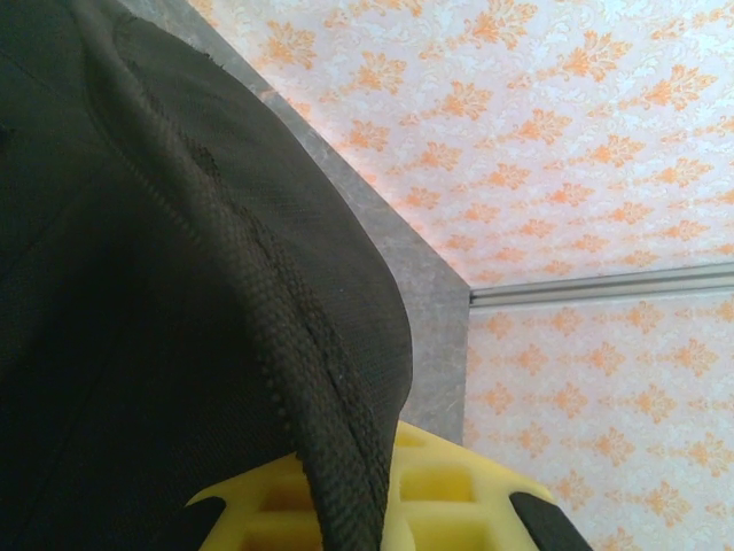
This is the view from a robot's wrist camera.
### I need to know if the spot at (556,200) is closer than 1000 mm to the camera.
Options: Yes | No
Yes

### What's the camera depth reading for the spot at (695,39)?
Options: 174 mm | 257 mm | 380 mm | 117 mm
380 mm

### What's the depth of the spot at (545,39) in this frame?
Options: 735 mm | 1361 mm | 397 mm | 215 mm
397 mm

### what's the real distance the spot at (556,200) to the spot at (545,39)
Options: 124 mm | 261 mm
261 mm

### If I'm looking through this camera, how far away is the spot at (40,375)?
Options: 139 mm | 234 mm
139 mm

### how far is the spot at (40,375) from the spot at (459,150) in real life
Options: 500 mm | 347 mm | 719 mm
500 mm

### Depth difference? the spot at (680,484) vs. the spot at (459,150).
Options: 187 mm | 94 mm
94 mm

